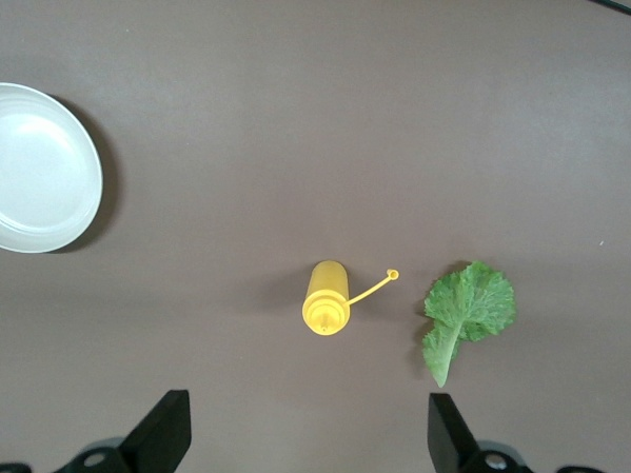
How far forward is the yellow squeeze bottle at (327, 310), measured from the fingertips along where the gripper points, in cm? 22.9
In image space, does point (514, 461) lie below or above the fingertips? Below
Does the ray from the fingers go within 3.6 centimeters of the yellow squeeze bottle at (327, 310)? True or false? True
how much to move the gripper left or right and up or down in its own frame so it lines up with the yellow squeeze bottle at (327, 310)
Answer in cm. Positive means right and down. 0.1, 2.1
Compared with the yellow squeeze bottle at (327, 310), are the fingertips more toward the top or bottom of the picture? Bottom
